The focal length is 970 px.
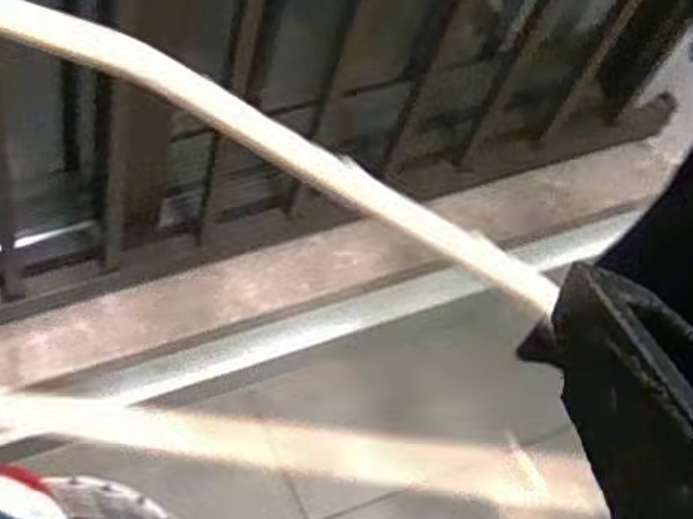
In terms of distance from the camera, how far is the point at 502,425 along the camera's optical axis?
161.9cm

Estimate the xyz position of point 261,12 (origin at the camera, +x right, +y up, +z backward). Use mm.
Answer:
(-88, 242, -970)

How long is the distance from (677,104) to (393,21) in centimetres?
62.3

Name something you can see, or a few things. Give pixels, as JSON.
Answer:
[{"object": "hanger", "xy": [120, 55]}]

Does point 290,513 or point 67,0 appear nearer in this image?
point 67,0

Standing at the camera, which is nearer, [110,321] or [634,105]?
[110,321]

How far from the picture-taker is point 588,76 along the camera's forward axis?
4.621ft

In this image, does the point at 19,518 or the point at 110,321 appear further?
the point at 110,321

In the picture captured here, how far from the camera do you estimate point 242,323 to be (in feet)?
4.274

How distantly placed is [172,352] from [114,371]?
0.287 ft

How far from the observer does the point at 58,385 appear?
120.1 cm

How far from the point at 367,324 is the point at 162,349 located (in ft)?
1.363

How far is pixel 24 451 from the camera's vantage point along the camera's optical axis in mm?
1349

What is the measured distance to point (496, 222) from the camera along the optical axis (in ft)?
4.822

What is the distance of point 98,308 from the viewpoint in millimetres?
1235

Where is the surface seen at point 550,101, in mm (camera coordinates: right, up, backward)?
(269, 218, -1458)

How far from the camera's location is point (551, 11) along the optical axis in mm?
1241

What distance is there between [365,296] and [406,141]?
29.6 cm
